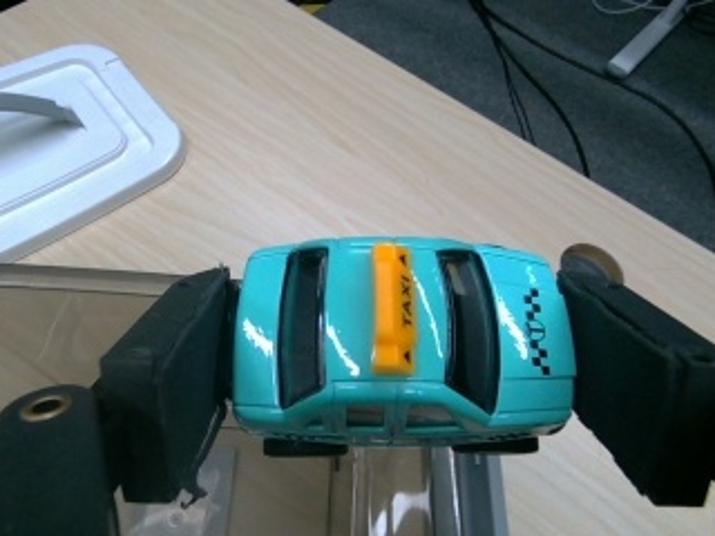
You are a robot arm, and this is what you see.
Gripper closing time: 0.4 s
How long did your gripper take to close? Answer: 0.4 s
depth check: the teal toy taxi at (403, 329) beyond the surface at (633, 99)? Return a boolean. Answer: false
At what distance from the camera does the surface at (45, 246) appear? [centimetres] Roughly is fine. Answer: 33 cm
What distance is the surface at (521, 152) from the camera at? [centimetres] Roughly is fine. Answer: 42 cm
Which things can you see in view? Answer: Toy car, gripper fingers, table, white lid-like object, clear plastic, cables
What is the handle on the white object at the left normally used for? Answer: Lifting or carrying it
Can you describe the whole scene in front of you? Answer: I have a turquoise toy taxi with an orange roof sign between my two dark, padded gripper fingers. Below it are a light wood-look table and some clear plastic, with a white lid-like object with a handle to the left. Beyond the table edge there is a dark grey floor with black cables on it.
